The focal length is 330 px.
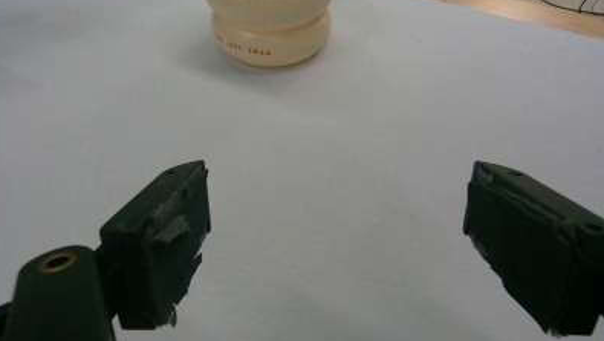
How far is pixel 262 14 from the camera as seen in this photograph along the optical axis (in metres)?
0.231

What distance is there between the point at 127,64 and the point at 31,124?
3.30 inches

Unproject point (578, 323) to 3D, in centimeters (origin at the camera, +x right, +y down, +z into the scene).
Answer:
(5.6, 3.1, 6.6)

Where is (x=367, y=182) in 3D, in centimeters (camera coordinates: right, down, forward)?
(4.1, 0.8, 20.7)

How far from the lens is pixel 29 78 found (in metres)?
0.267

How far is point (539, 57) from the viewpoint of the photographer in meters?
0.285

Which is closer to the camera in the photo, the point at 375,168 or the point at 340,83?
the point at 375,168

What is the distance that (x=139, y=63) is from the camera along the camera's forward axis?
279mm

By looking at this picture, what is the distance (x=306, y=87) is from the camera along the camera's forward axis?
0.260 m

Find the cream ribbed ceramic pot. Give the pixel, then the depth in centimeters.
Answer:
(269, 20), 23.5 centimeters

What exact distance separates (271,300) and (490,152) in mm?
171

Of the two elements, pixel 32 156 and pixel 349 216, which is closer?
pixel 349 216

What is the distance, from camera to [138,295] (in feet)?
0.226

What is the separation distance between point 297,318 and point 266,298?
18 mm

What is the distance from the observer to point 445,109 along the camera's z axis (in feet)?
0.807

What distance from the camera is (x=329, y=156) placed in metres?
0.219

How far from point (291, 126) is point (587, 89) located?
0.785ft

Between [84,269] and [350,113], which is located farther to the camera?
[350,113]
